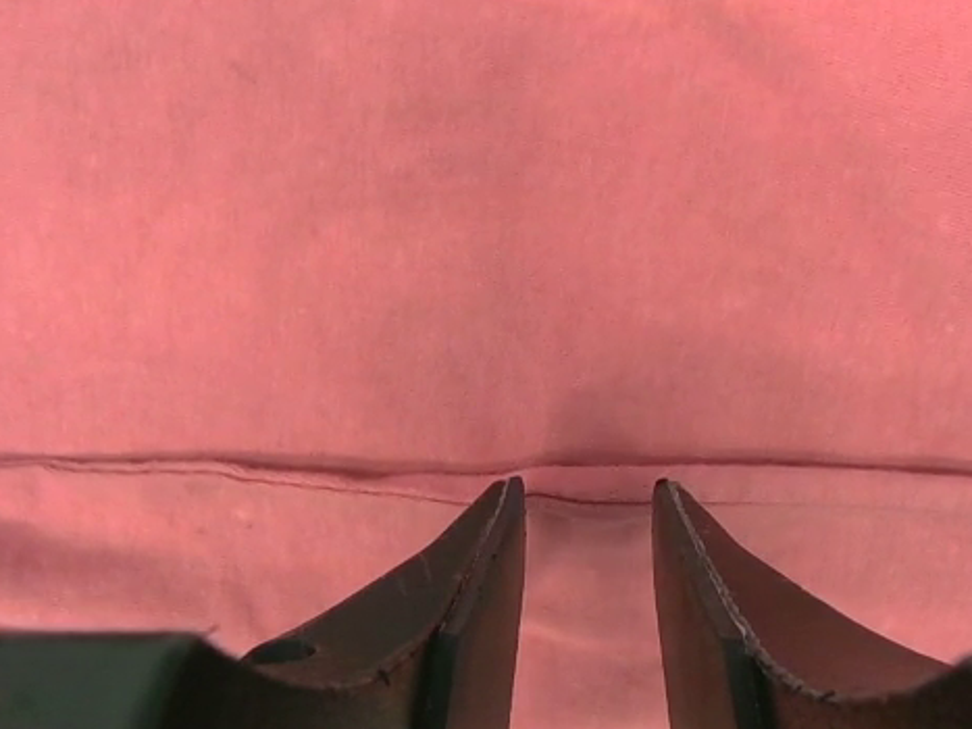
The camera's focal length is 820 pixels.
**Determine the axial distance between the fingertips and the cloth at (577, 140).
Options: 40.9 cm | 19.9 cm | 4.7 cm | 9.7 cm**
4.7 cm

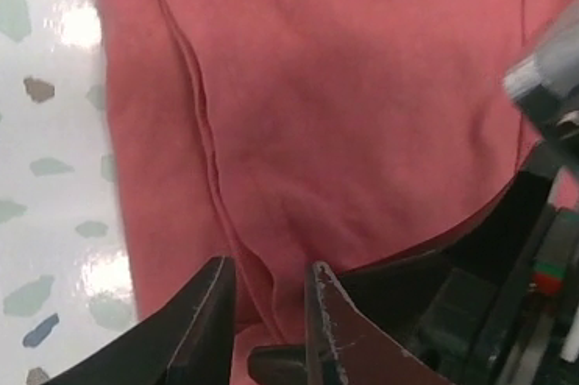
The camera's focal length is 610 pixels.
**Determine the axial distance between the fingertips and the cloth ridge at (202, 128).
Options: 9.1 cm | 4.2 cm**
9.1 cm

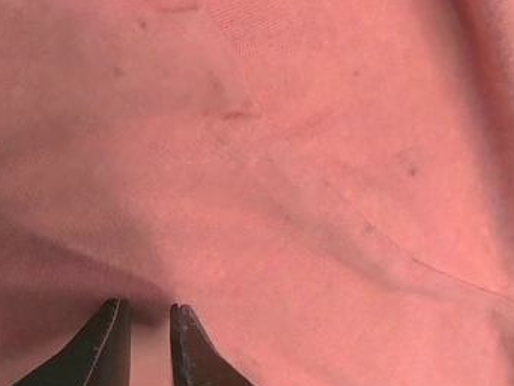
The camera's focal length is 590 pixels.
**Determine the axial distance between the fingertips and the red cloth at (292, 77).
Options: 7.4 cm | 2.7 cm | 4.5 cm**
4.5 cm

